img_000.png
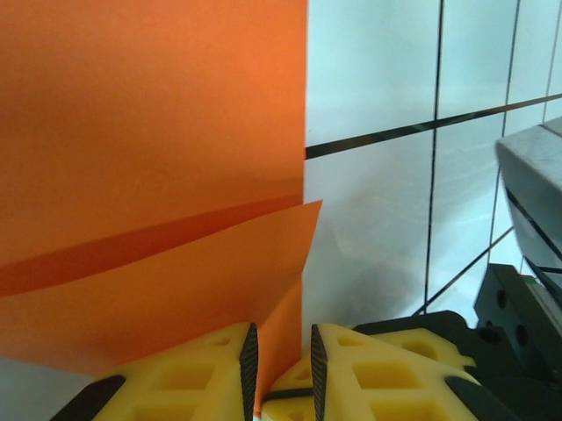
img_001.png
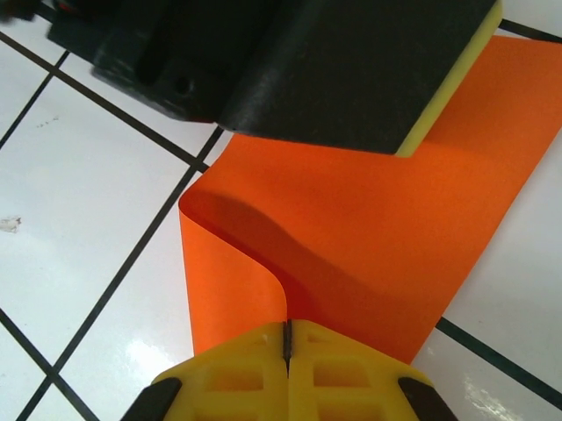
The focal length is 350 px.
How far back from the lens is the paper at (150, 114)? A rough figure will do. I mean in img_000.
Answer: Roughly 8 cm from the viewpoint.
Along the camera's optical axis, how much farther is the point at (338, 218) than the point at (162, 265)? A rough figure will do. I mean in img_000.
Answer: My estimate is 5 cm.
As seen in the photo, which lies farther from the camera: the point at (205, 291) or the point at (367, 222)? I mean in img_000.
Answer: The point at (367, 222).
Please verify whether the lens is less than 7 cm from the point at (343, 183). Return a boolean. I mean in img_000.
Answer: False
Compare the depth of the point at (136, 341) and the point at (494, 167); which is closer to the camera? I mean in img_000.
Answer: The nearer one is the point at (136, 341).
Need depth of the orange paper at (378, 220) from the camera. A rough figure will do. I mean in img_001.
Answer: 12 cm.
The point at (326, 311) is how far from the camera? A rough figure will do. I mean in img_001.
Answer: That's 11 cm.
